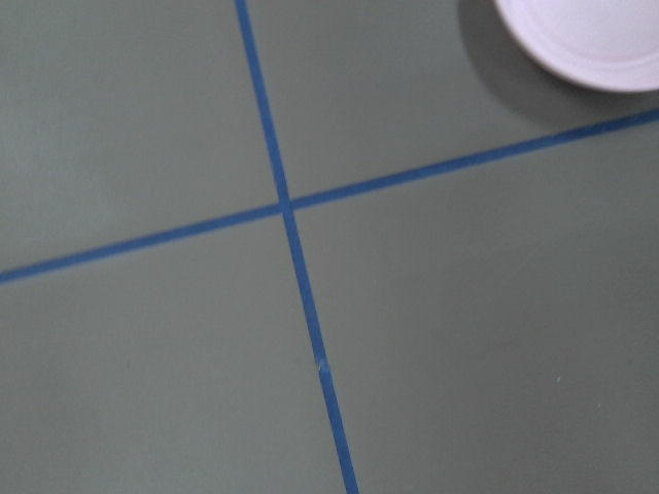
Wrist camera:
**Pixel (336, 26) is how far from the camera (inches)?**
Pixel (336, 26) sits about 16.6 inches away.

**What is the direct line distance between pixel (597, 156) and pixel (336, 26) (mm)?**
Looks like 252 millimetres.

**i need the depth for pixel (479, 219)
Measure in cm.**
Looks like 40.5 centimetres.

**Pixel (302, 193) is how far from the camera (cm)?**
Roughly 41.1 centimetres from the viewpoint.

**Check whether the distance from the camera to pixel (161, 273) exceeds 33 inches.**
no

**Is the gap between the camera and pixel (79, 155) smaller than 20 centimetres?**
no

